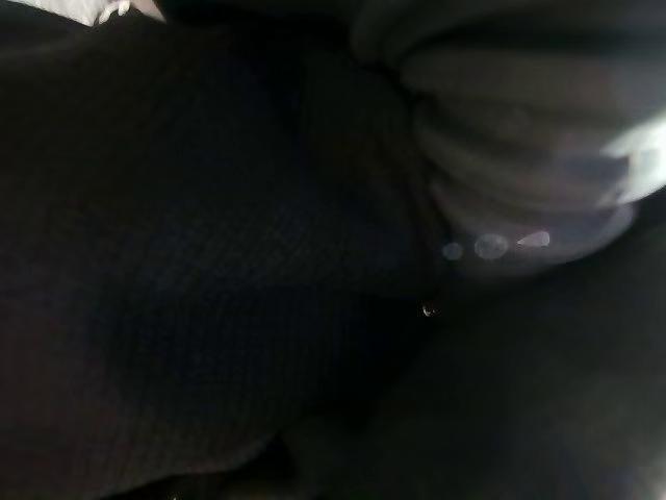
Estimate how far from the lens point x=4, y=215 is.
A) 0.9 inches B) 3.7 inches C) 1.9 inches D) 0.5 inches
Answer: C
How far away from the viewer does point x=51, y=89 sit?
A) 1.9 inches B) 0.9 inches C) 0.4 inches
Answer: A
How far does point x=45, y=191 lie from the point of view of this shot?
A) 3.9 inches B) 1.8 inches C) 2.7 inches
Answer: C
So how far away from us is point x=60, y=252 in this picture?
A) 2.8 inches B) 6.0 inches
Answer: A
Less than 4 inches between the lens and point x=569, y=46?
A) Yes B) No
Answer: A
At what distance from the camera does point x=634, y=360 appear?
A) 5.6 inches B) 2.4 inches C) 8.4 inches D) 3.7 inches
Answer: B
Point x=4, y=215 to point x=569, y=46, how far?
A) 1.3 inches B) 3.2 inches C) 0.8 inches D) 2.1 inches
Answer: B
